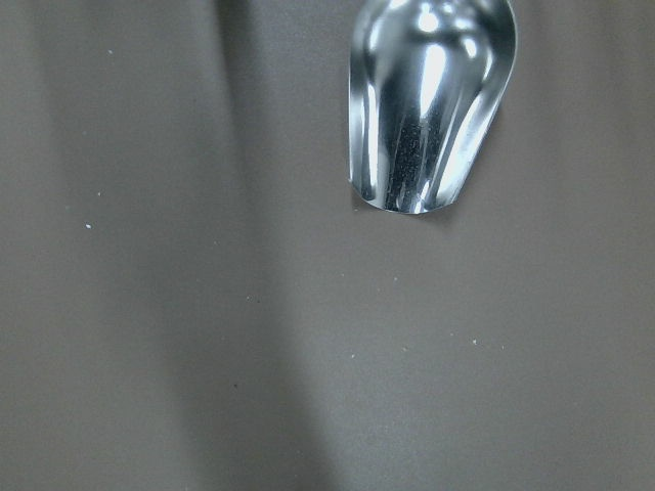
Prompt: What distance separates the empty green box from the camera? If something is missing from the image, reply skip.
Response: skip

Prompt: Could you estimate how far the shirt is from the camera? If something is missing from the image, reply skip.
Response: skip

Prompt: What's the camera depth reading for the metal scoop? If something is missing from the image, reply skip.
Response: 293 mm

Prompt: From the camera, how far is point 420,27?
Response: 286 mm

